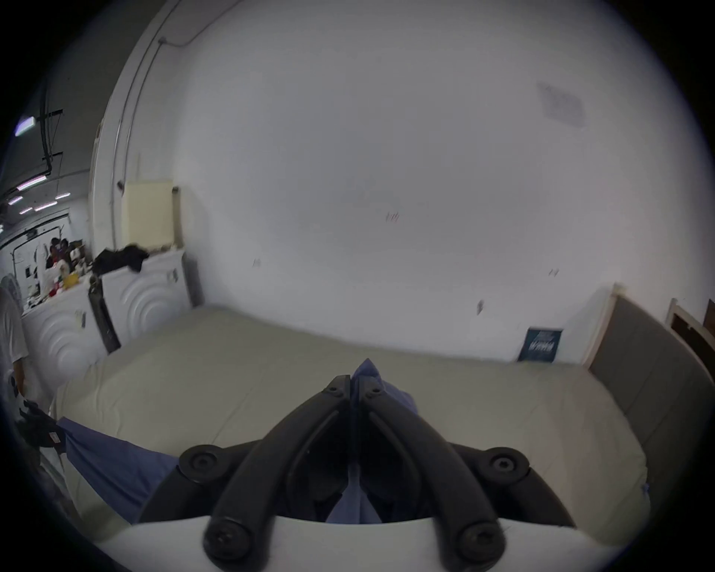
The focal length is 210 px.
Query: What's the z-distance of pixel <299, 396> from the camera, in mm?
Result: 529 millimeters
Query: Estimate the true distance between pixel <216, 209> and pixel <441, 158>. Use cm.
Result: 111.3 centimeters
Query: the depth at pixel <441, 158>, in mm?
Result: 565 millimeters
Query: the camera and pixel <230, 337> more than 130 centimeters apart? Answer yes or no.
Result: no
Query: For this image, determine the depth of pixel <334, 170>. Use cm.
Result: 69.1 centimeters
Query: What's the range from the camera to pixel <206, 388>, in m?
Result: 0.496 meters
